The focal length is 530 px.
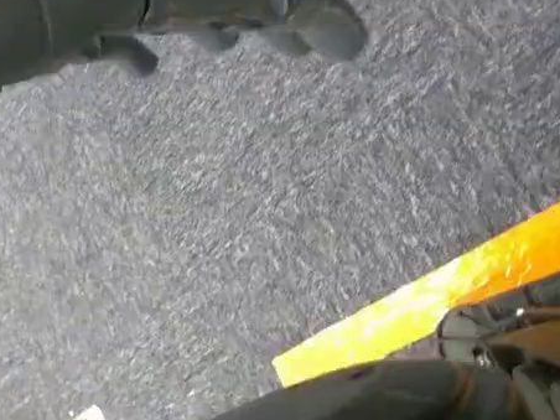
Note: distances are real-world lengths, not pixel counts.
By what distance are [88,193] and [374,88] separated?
41.1 centimetres

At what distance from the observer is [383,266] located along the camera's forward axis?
48.7 centimetres

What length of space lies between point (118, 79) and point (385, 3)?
0.342m

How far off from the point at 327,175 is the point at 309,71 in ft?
0.327

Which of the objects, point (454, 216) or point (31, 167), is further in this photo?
point (31, 167)

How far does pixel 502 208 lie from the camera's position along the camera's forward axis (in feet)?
1.412

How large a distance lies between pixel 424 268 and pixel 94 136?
0.448 m

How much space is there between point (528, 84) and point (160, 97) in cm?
38.4

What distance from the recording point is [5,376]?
2.734ft

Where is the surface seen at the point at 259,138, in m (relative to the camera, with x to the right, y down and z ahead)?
(-0.022, -0.073, 0.549)

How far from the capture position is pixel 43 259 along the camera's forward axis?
2.492ft

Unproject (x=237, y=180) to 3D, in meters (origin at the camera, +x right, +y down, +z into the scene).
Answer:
(-0.046, -0.031, 0.567)

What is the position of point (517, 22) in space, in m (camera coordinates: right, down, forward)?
(0.177, -0.140, 0.419)

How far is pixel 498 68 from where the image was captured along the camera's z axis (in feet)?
1.401

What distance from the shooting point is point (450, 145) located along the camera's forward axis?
450 mm

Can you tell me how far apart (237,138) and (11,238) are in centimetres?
45.7

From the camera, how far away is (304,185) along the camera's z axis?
52.5 cm

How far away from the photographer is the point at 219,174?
579mm

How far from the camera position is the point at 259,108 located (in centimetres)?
54.6

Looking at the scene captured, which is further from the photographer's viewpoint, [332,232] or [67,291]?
[67,291]

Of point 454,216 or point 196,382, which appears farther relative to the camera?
point 196,382
